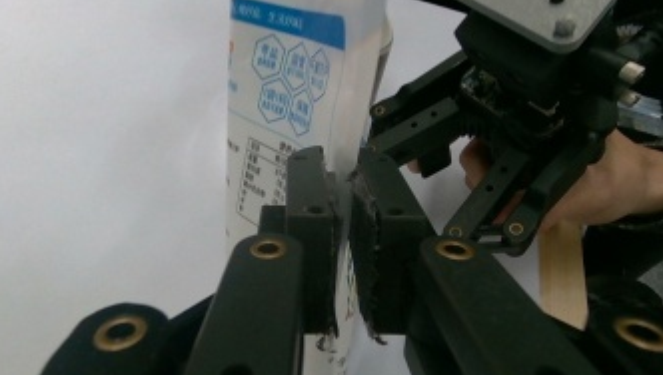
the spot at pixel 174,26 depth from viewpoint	14.3 in
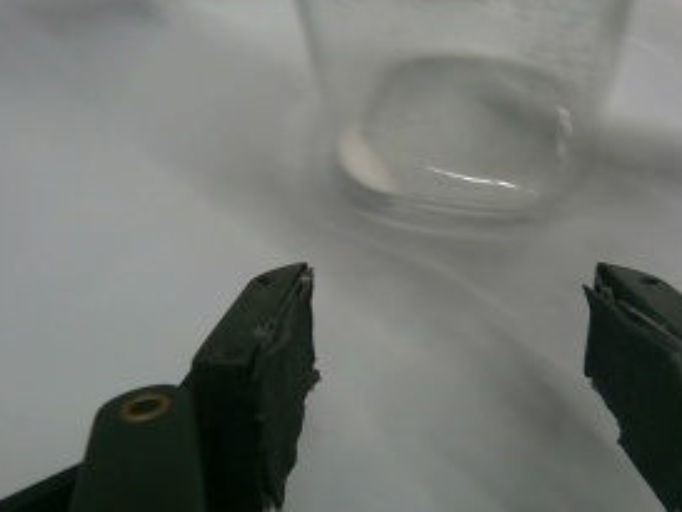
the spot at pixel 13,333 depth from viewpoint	6.0 in
